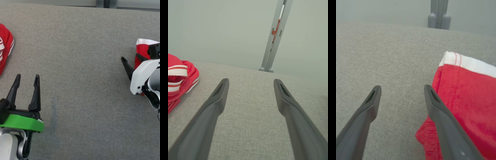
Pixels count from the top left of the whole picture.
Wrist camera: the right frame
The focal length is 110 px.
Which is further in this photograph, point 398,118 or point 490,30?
point 490,30

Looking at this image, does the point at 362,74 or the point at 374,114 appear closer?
the point at 374,114

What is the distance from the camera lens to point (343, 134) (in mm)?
55

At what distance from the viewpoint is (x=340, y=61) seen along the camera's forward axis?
0.759 ft

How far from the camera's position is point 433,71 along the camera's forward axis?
0.203m

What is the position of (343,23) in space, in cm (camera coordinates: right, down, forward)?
(-24.9, -19.6, 33.9)

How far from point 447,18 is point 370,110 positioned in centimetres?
58.0

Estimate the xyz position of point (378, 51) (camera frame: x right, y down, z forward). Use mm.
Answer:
(-85, -66, 240)

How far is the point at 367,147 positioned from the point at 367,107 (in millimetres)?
106

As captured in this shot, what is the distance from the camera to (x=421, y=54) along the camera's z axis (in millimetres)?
229

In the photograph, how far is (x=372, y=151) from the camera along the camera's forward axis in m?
0.141

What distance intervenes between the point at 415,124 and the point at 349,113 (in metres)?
0.111

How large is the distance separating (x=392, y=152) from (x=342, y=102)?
121 millimetres

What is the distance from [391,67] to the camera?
212 mm

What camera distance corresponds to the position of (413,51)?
0.770 ft

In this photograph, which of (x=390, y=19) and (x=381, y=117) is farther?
(x=390, y=19)

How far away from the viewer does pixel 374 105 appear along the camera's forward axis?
81 mm

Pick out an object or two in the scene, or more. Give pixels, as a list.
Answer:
- garment (478, 104)
